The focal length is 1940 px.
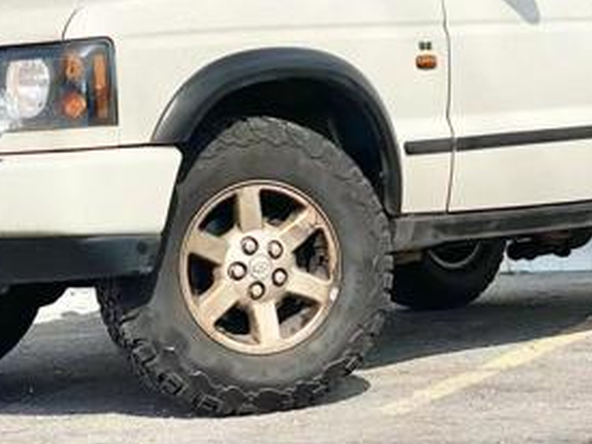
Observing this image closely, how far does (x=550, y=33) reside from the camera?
6.40m

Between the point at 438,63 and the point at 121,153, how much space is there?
1.22 metres

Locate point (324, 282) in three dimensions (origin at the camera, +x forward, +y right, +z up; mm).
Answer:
(5686, 85, -175)

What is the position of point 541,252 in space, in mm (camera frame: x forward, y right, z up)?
(7745, 980, -119)

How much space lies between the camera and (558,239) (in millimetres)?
7406

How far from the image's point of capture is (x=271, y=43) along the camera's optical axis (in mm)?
5615

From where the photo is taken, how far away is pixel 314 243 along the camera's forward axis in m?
5.73

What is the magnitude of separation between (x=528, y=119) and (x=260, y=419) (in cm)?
145

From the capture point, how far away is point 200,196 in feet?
18.0

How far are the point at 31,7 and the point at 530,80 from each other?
1754mm

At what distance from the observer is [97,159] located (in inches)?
208

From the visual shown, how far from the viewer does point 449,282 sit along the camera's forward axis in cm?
856

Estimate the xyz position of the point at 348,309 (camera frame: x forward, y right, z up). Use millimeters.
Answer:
(5681, 154, -257)

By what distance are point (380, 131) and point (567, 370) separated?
114 centimetres

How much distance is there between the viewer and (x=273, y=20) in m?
5.64

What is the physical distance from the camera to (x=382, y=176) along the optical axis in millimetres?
5996

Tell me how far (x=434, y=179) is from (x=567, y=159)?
0.63 metres

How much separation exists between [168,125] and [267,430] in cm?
89
